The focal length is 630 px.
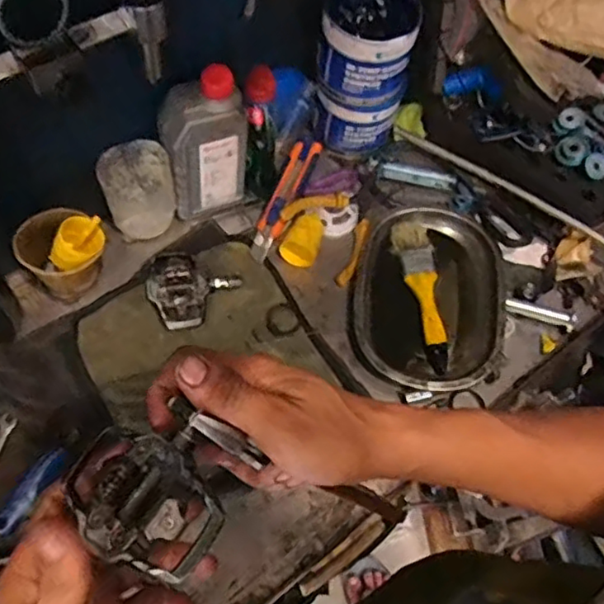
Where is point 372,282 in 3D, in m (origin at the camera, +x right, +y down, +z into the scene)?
(0.078, -0.022, 0.696)

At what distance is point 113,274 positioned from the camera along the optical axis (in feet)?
2.259

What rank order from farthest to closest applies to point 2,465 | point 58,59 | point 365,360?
point 365,360 > point 2,465 > point 58,59

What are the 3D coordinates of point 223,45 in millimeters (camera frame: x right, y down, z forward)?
(-77, -251, 609)

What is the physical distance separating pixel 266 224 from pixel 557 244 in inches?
12.73

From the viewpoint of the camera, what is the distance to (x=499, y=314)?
0.681 m

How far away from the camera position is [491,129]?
74.5 centimetres

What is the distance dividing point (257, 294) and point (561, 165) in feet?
1.229

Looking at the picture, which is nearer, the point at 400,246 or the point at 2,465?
the point at 2,465

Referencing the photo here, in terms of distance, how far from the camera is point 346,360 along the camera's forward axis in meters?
0.661

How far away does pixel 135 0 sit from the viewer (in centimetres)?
50.0

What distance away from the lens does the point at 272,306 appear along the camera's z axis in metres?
0.660

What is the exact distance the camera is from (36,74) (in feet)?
1.501

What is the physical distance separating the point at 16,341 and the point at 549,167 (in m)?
0.600

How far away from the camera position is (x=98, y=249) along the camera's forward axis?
0.588 meters

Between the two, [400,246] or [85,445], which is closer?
[85,445]

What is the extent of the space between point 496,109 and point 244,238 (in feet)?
1.103

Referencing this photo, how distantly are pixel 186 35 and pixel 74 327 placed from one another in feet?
0.986

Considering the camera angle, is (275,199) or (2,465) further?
(275,199)

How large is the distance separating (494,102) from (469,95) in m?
0.032

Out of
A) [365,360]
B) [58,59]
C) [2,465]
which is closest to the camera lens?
[58,59]

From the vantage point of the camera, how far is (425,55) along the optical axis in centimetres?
72.8

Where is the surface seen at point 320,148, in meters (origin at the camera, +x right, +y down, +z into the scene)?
(0.022, -0.182, 0.737)
